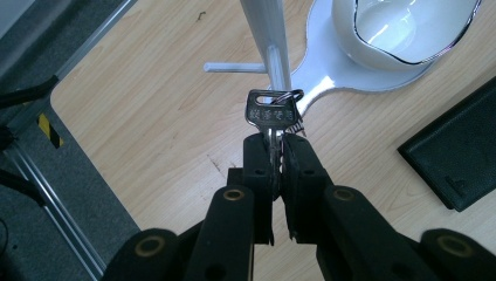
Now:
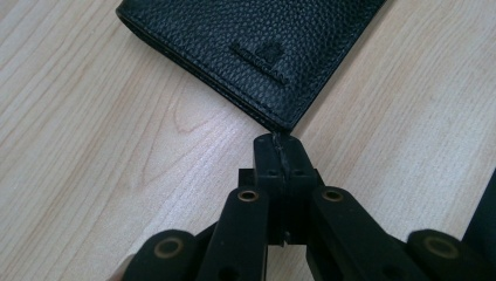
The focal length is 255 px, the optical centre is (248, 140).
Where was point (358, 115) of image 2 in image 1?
[486, 213]
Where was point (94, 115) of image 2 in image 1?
[375, 178]
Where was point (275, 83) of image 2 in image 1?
[458, 196]
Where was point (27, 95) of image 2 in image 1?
[350, 162]
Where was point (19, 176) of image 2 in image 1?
hidden
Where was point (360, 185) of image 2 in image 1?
[477, 239]
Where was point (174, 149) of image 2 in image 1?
[404, 201]
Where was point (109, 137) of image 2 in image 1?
[379, 189]
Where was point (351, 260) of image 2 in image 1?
on the gripper
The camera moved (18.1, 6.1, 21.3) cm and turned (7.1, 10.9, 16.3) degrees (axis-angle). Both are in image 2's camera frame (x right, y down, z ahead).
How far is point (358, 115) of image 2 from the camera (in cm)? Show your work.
Same point in image 1: (486, 213)
Lens distortion: small
Corrected for the turn = (486, 213) rotated by (-7.1, -10.9, -16.3) degrees = (426, 179)
Parallax in x = 426 - 358 = 68 px
Pixels from centre = 426 - 248 = 178 px
Depth = (focal length * move right - pixels from centre * move ahead) / parallax = (255 * 18.1 - 178 * 21.3) / 68 = (4615.5 - 3791.4) / 68 = 824.1 / 68 = 12.1 cm
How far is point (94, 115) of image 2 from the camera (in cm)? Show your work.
Same point in image 1: (375, 178)
Lens distortion: small
Corrected for the turn = (375, 178) rotated by (-7.1, -10.9, -16.3) degrees = (331, 178)
Parallax in x = 331 - 94 = 237 px
Pixels from centre = 331 - 248 = 83 px
Depth = (focal length * move right - pixels from centre * move ahead) / parallax = (255 * 18.1 - 83 * 21.3) / 237 = (4615.5 - 1767.9) / 237 = 2847.6 / 237 = 12.0 cm
